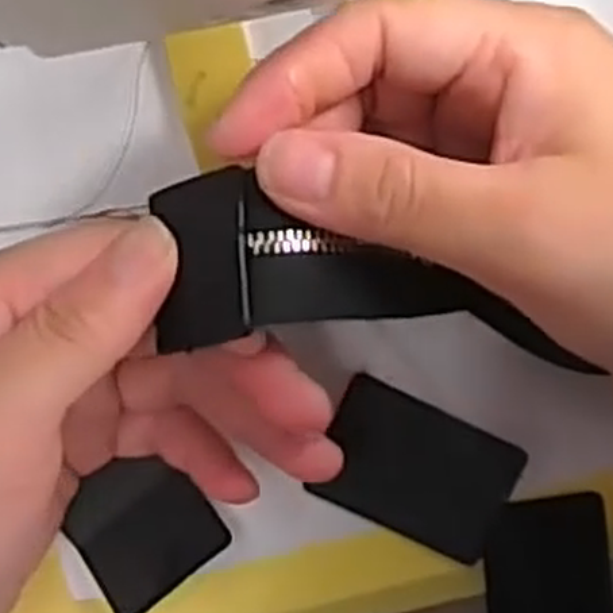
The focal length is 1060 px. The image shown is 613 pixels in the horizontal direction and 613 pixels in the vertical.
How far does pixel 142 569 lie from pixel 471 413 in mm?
96

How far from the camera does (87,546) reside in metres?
0.281

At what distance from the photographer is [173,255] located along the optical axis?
223 millimetres

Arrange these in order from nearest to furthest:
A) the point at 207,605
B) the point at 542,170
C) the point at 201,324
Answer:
the point at 542,170 → the point at 201,324 → the point at 207,605

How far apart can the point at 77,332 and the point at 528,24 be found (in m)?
0.108

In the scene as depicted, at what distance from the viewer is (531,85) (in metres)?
0.207

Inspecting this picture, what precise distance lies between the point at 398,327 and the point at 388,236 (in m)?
0.082

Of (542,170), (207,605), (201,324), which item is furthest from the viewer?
(207,605)

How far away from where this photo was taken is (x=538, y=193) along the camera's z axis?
199mm

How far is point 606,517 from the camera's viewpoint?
0.289m

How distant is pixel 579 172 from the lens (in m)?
0.200

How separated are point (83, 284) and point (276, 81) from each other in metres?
0.056

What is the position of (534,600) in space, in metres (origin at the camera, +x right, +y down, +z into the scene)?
(0.063, 0.081, 0.289)

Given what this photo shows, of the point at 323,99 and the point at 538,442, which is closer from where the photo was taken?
the point at 323,99

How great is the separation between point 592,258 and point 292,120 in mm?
66

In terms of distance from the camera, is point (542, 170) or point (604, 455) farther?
point (604, 455)

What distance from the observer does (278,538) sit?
0.284 meters

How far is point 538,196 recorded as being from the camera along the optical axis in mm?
199

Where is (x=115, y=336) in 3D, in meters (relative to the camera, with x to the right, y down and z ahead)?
(-0.038, 0.006, 0.218)

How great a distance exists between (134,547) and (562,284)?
0.454 ft

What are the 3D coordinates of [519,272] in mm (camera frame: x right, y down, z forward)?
(40, -7, 201)

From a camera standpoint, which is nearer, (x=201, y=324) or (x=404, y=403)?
(x=201, y=324)

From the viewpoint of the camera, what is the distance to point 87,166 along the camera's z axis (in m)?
0.275
